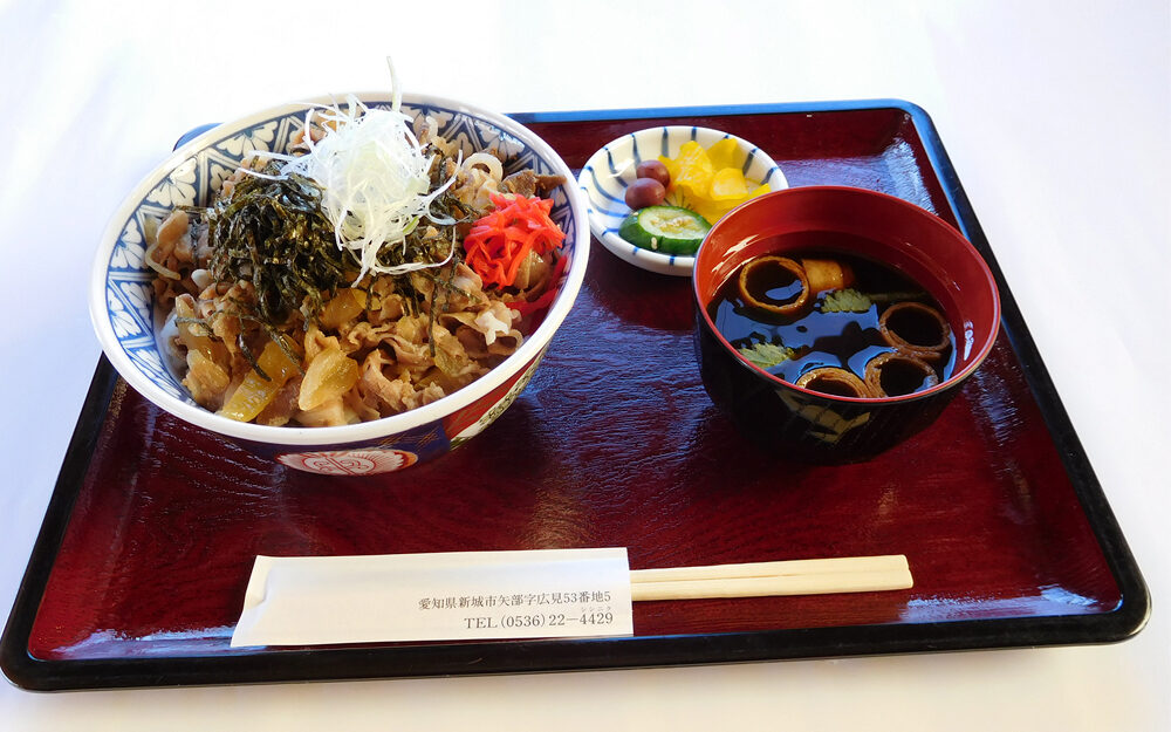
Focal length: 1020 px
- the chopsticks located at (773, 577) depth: 32 cm.
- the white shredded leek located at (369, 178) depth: 34 cm.
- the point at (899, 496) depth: 35 cm.
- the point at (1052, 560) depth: 33 cm.
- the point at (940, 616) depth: 32 cm.
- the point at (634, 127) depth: 49 cm.
